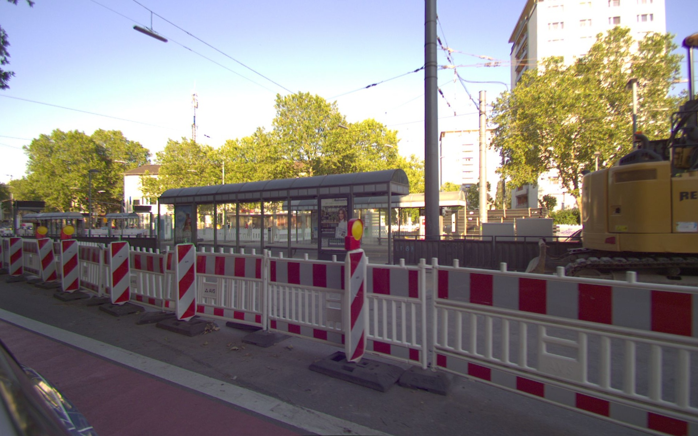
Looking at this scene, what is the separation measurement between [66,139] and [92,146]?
4.48 meters

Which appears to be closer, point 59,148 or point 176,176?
point 176,176

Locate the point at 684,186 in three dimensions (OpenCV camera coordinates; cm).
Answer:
(495, -43, 527)

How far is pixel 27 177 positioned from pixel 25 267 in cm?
8428

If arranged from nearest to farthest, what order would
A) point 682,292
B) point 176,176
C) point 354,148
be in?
point 682,292
point 354,148
point 176,176

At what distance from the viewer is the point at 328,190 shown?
1210cm

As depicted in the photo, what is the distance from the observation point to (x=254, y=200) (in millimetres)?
16057

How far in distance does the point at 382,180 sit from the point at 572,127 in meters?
28.4

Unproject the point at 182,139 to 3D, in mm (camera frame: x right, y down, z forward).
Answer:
(-28580, -13345, 64210)

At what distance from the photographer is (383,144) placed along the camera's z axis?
51996 mm

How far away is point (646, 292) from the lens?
18.4 ft

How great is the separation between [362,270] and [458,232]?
285 centimetres

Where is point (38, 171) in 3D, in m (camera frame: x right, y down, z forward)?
(-60.89, -8.76, 72.33)

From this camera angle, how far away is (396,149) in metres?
51.0

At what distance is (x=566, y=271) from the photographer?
614 cm

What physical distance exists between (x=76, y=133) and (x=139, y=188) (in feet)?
84.8

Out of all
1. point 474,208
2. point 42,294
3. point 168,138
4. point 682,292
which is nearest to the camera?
point 682,292

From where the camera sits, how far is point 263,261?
13.0 metres

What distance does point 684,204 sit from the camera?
17.4 ft

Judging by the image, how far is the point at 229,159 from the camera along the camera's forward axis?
213 ft

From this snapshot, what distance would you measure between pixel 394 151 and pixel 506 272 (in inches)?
1877

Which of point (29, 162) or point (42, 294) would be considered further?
point (29, 162)

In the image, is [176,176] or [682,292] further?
[176,176]
